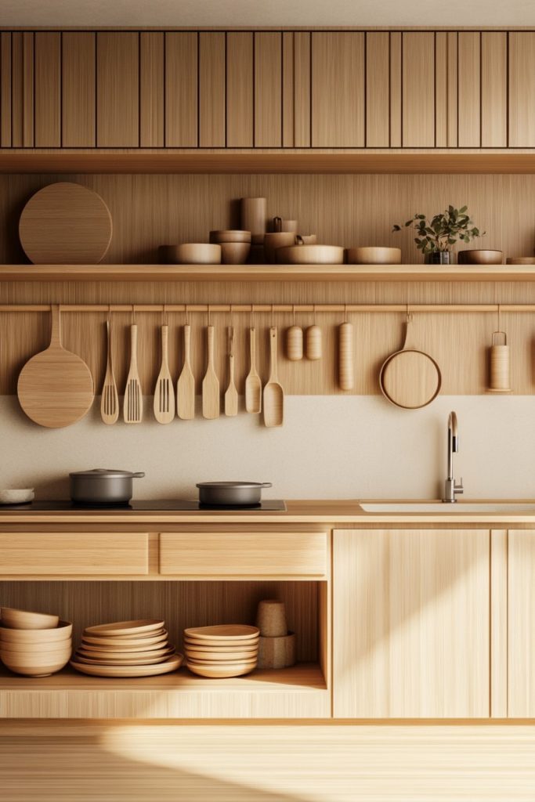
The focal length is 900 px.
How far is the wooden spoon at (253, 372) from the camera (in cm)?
369.1
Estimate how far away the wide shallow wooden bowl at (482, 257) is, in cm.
344.9
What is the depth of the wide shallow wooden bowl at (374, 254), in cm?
343.8
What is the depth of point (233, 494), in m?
3.322
